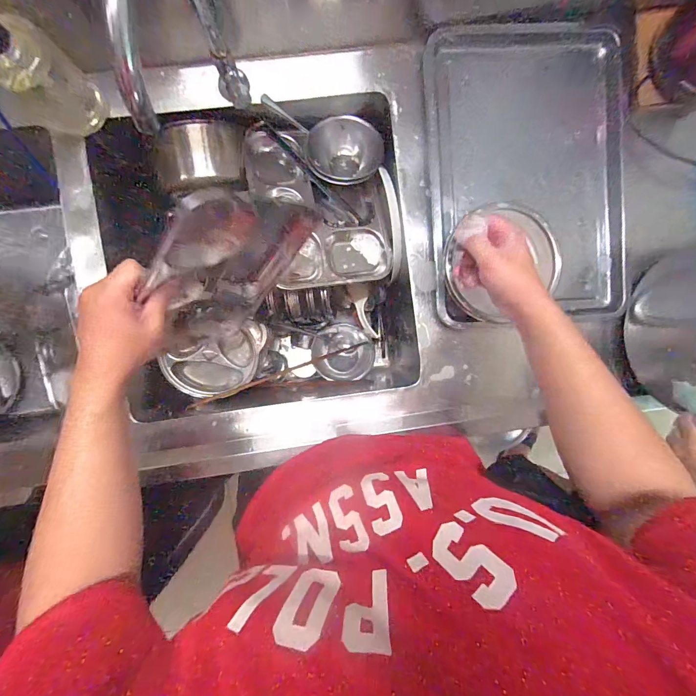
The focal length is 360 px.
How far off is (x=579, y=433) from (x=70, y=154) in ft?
2.660

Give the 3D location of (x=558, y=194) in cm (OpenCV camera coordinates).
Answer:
(35.1, -25.6, 59.9)

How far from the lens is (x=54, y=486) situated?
35.5 centimetres

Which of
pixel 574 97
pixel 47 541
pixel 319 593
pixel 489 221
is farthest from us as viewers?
pixel 574 97

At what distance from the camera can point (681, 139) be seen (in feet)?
2.108

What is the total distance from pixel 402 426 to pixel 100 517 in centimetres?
44.0

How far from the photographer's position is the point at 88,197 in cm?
58.9

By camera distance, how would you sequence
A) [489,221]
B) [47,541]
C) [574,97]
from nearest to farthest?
[47,541], [489,221], [574,97]

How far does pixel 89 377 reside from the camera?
1.211 ft

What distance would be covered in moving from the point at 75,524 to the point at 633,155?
97.3 centimetres

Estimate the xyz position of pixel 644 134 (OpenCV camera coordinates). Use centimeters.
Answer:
(50.9, -36.7, 61.9)

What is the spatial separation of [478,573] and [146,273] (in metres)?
0.406

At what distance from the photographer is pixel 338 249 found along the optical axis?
0.662 metres

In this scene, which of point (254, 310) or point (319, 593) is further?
point (254, 310)

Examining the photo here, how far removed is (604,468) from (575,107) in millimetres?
571

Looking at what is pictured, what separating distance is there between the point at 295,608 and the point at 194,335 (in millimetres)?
446

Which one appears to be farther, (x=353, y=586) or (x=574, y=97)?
(x=574, y=97)

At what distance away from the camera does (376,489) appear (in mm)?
317

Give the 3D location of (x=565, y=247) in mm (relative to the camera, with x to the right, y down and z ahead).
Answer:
(364, -169, 604)

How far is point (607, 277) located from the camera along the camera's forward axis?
1.999 feet

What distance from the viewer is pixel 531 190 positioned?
606 mm

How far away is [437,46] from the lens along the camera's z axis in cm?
57.5

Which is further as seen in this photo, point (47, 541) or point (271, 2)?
point (271, 2)
